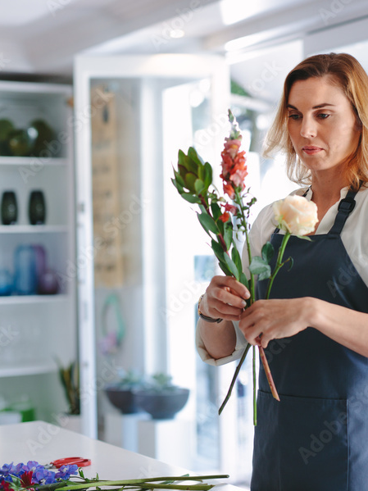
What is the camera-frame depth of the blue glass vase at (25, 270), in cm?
504.7
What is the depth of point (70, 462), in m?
1.72
